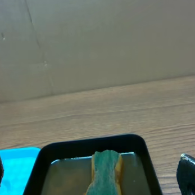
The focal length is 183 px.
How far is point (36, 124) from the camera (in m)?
0.49
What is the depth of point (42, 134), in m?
0.45
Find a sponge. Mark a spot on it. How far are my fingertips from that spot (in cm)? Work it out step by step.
Where the fingertips would meet: at (88, 163), depth ≈ 9.5 cm
Sponge: at (104, 170), depth ≈ 27.8 cm
Forward = object depth - fingertip depth = 27.8 - 9.5 = 18.3 cm
Right of the fingertips ≈ 2.4 cm
Down from the fingertips ≈ 7.8 cm
Total distance = sqrt(forward^2 + right^2 + down^2) = sqrt(18.3^2 + 2.4^2 + 7.8^2) = 20.0 cm
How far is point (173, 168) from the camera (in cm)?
29.6
